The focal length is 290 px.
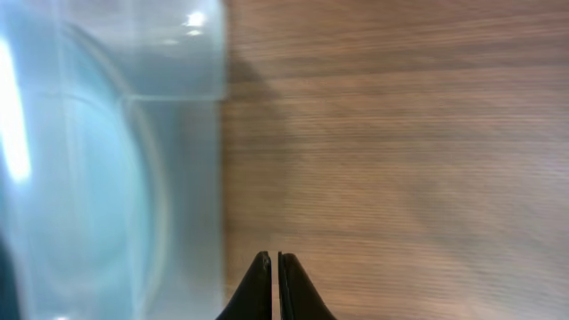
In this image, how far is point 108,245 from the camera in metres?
0.225

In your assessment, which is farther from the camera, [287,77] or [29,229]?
[29,229]

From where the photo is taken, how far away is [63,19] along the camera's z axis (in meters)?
0.208

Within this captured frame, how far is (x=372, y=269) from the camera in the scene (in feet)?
0.601

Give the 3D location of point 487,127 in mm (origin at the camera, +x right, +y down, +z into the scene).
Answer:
(115, -18, 160)

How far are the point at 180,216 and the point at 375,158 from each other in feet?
0.465

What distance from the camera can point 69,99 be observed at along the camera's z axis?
0.711 feet

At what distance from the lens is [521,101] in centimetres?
15.5

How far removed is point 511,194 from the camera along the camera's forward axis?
16.1cm

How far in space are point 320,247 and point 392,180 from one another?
0.208 feet

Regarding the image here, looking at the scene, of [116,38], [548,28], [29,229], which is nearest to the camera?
[548,28]

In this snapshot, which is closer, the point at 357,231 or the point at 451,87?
the point at 451,87

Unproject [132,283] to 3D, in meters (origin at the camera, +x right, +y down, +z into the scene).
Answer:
(-0.117, 0.098, 0.225)

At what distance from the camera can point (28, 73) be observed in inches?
8.71

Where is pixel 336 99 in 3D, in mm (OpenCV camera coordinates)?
(34, -37, 177)

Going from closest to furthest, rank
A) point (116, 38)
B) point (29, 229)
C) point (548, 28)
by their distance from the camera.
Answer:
1. point (548, 28)
2. point (116, 38)
3. point (29, 229)

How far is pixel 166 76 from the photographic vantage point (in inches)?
7.69

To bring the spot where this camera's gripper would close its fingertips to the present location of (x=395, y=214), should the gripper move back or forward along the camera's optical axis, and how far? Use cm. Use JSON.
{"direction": "forward", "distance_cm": 8.2}

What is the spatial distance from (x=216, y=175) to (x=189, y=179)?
0.80 inches

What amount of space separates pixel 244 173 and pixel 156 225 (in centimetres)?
8.0

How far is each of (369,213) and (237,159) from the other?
0.303 feet

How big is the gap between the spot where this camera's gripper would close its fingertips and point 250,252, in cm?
11.3

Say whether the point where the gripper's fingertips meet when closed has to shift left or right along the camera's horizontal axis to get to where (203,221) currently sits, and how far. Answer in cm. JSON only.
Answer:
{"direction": "left", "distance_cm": 5.6}

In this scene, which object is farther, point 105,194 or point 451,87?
point 105,194

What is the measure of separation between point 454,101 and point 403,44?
0.044 metres

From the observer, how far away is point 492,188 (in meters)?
0.163

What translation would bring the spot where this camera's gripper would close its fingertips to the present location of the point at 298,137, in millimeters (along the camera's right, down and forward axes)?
(11, -49, 90)
